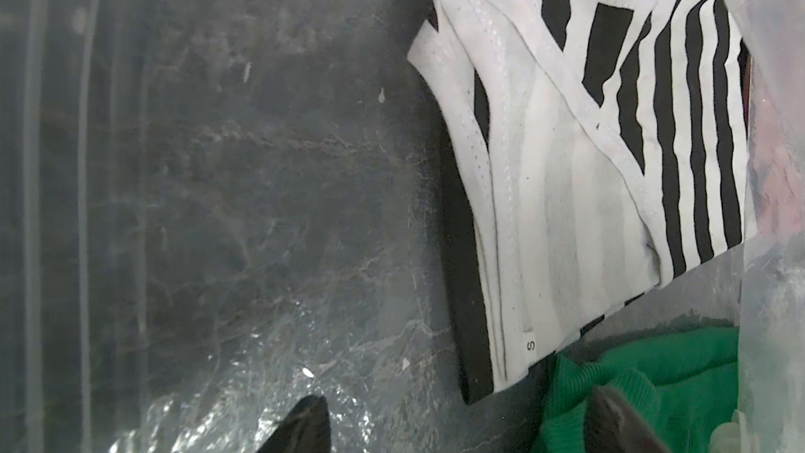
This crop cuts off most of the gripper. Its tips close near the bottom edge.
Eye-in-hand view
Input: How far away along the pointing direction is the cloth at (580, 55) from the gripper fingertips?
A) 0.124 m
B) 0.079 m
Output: A
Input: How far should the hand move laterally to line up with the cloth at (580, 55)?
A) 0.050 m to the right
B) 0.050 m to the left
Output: A
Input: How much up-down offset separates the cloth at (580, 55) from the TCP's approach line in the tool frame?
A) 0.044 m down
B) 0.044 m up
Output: B
